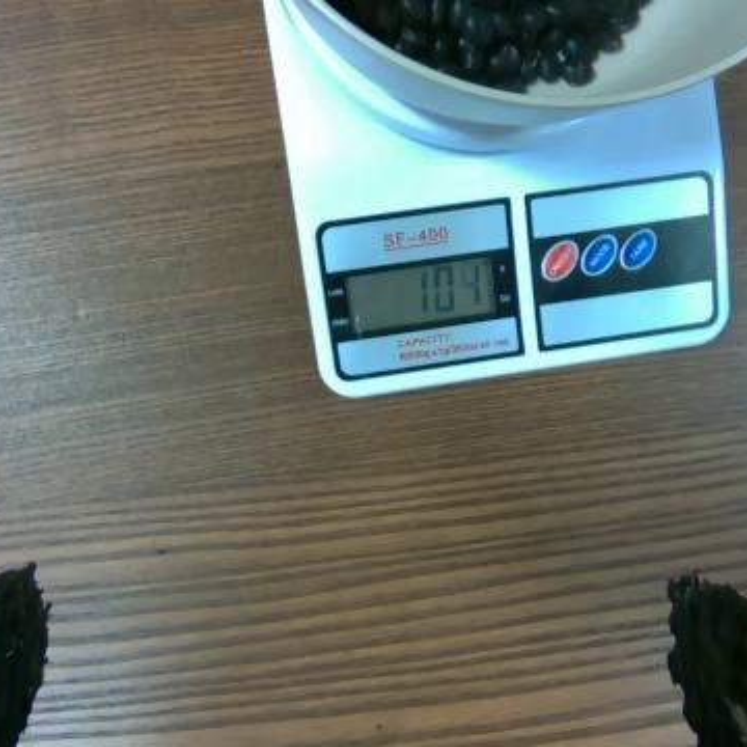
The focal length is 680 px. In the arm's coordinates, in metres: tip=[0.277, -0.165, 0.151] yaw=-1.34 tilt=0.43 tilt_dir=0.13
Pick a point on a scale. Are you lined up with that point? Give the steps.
Scale: at (515, 270)
Going straight down, the gripper lands at: (350, 450)
Offset right in the picture ≈ 0.057 m
Offset up in the picture ≈ 0.067 m
Picture right, in the arm's axes = (cos(yaw), sin(yaw)) = (cos(-1.34), sin(-1.34)) = (0.229, -0.973)
Picture up, in the arm's axes = (-sin(yaw), cos(yaw)) = (0.973, 0.229)
Move = offset right × picture right + offset up × picture up = 0.057 × (0.229, -0.973) + 0.067 × (0.973, 0.229) = (0.078, -0.040) m
Goal = tip + move = (0.277, -0.165) + (0.078, -0.040) = (0.355, -0.205) m
Length of the move = √(0.078² + (-0.040)²) = 0.088 m
Lined up (within 0.02 m)? 0.088 ≥ 0.02, so no
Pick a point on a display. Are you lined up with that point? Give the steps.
Display: at (422, 301)
Going straight down, the gripper lands at: (350, 450)
Offset right in the picture ≈ 0.024 m
Offset up in the picture ≈ 0.056 m
Picture right, in the arm's axes = (cos(yaw), sin(yaw)) = (cos(-1.34), sin(-1.34)) = (0.229, -0.973)
Picture up, in the arm's axes = (-sin(yaw), cos(yaw)) = (0.973, 0.229)
Move = offset right × picture right + offset up × picture up = 0.024 × (0.229, -0.973) + 0.056 × (0.973, 0.229) = (0.060, -0.011) m
Goal = tip + move = (0.277, -0.165) + (0.060, -0.011) = (0.337, -0.176) m
Length of the move = √(0.060² + (-0.011)²) = 0.061 m
Lined up (within 0.02 m)? 0.061 ≥ 0.02, so no
